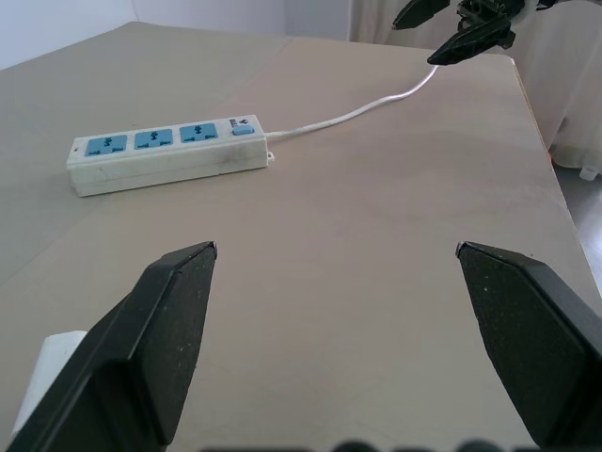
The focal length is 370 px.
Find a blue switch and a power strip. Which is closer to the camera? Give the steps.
Blue switch: pixel (247, 129), depth ≈ 35.0 cm
Power strip: pixel (116, 162), depth ≈ 31.6 cm
Comparison: 31.6 < 35.0
Answer: power strip
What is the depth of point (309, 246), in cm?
28.0
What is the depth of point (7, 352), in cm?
21.4
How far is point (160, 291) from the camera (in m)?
0.07
